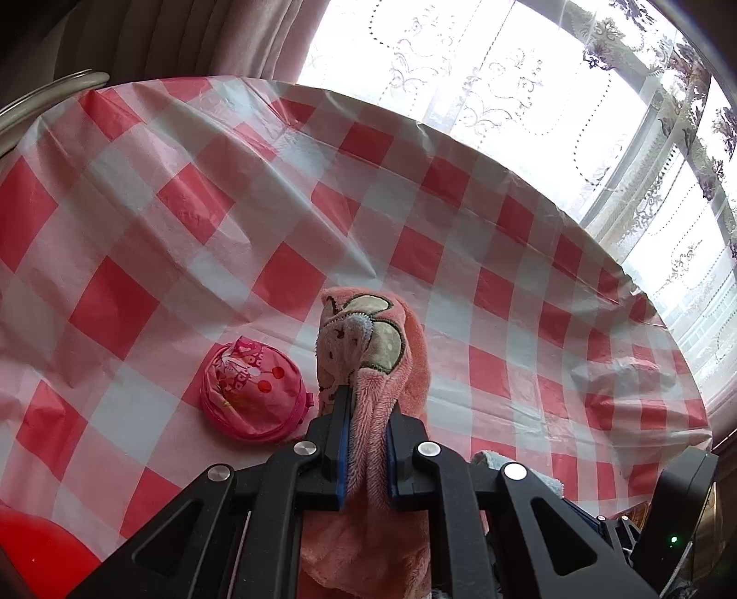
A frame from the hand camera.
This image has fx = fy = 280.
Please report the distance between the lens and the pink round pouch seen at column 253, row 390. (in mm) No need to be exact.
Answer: 164
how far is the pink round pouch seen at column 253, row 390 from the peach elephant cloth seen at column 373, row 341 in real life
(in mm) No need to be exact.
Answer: 96
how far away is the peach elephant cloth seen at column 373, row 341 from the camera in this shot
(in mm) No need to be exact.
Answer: 113
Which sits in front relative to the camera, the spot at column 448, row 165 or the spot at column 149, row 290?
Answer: spot at column 149, row 290
